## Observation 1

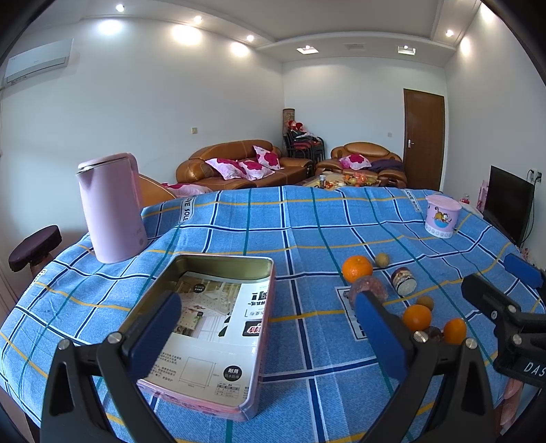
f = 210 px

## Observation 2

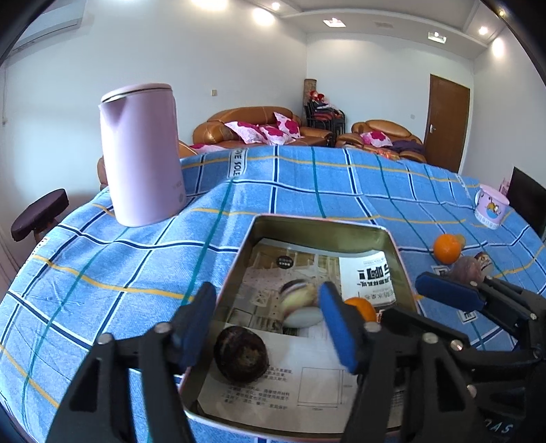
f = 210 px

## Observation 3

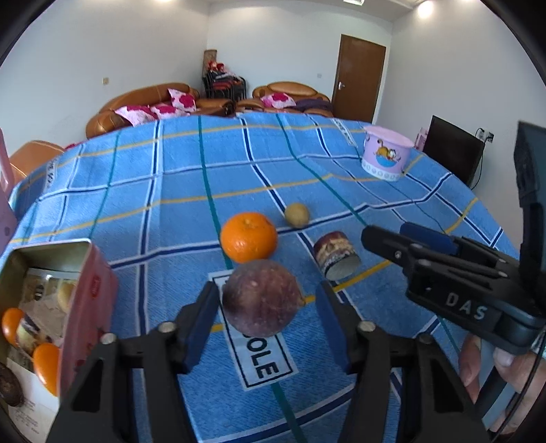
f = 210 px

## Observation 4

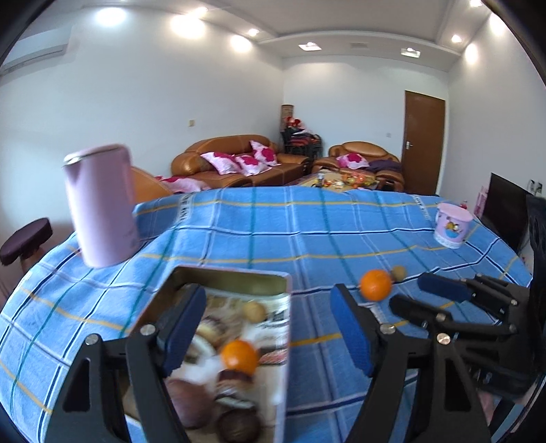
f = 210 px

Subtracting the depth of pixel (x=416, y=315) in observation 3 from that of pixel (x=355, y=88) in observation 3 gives 3.06 m.
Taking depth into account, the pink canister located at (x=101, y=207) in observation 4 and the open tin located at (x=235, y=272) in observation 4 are 0.26 m apart.
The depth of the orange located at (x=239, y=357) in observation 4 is 0.15 m.
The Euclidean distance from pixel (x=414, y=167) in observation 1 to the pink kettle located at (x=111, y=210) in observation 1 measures 4.45 m.
